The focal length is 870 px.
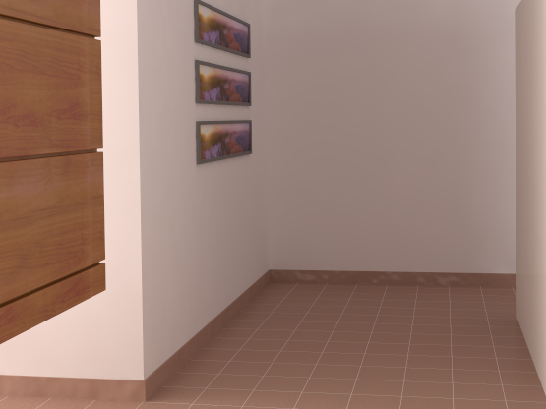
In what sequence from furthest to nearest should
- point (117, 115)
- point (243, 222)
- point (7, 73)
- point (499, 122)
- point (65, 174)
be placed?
point (499, 122) > point (243, 222) > point (117, 115) > point (65, 174) > point (7, 73)

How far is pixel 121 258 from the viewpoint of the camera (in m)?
4.14

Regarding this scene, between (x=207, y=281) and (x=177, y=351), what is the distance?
670 mm

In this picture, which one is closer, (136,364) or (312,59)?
(136,364)

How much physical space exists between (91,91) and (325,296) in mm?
4154

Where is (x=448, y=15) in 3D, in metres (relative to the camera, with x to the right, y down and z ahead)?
(1.35, -1.46, 6.63)

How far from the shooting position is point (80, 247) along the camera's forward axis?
2.52 m

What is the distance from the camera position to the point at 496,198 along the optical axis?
6701 millimetres

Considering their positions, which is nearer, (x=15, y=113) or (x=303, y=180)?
(x=15, y=113)

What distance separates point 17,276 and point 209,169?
3.15 meters

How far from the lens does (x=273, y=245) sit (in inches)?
279

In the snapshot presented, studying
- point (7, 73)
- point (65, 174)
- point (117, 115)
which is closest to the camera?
point (7, 73)

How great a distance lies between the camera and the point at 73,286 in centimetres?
248

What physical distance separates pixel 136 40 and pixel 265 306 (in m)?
2.69

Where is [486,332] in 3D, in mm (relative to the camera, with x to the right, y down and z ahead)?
(1298, 777, 5345)

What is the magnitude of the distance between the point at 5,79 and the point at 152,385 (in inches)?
98.3

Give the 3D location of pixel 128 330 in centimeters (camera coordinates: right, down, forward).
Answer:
(-68, 59, 417)

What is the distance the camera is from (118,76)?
13.3ft

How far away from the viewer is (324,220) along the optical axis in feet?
22.9

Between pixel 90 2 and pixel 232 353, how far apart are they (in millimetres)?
2844

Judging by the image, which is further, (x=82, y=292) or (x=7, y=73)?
(x=82, y=292)

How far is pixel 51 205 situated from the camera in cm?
233

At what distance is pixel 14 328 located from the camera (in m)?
2.15
